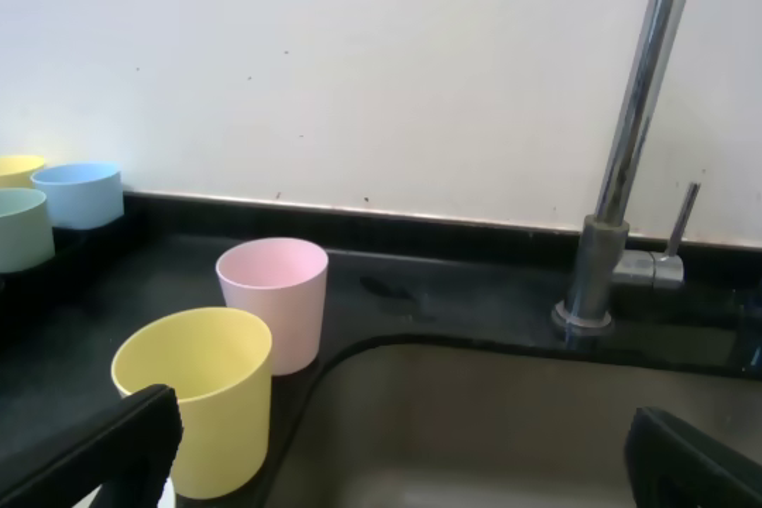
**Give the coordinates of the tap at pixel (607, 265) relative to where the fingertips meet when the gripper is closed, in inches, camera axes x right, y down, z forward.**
[6.7, -1.1, 11.3]

